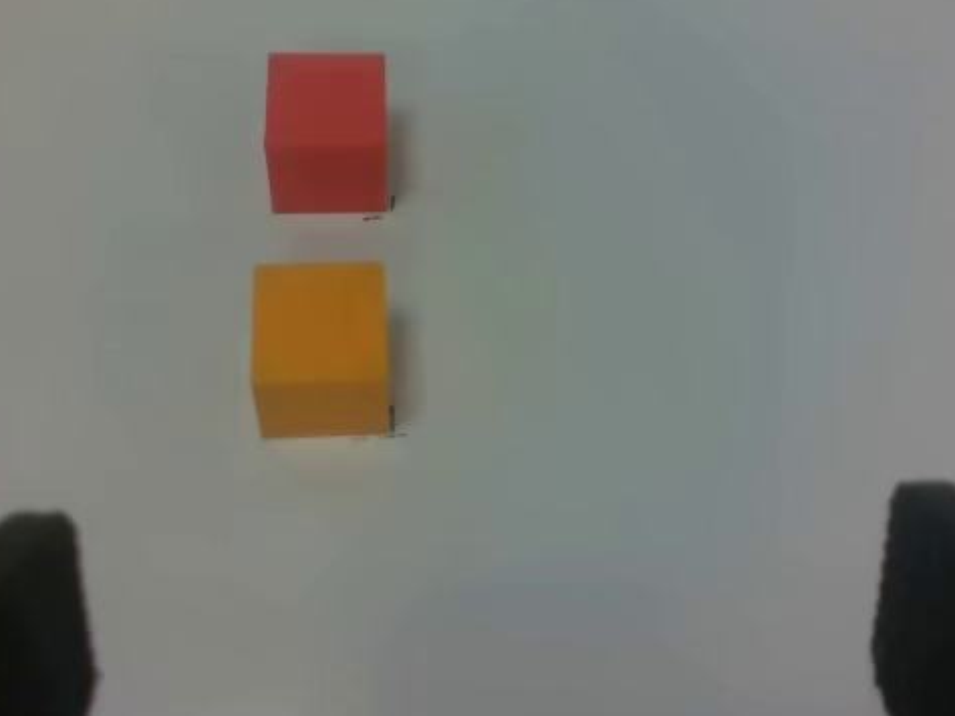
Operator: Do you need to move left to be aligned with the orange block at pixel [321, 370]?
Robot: Yes
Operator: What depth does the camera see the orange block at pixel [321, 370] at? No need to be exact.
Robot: 360 mm.
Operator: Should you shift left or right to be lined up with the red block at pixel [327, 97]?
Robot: I'm going with left.
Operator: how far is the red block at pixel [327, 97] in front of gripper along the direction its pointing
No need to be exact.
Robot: Something like 308 mm.
